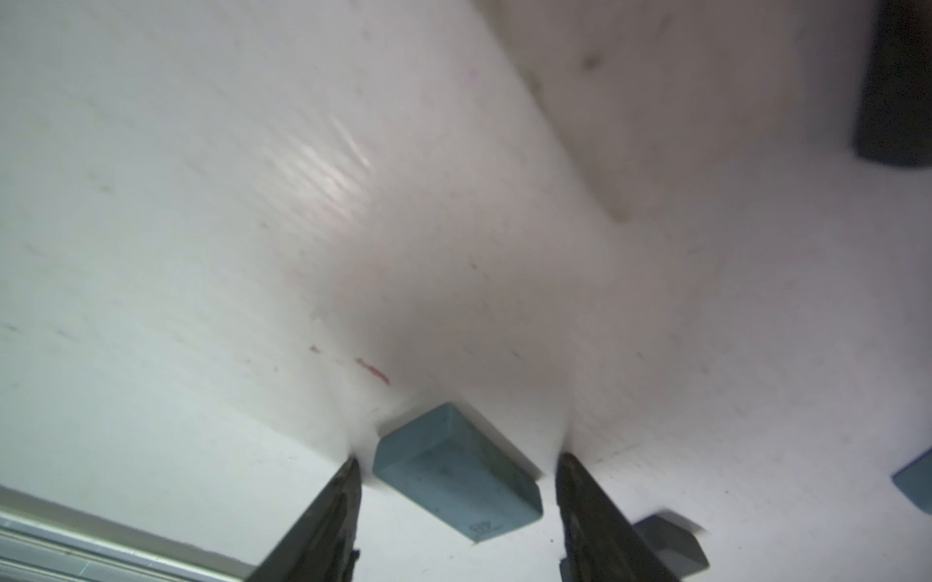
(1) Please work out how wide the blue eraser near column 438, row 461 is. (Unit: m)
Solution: 0.025
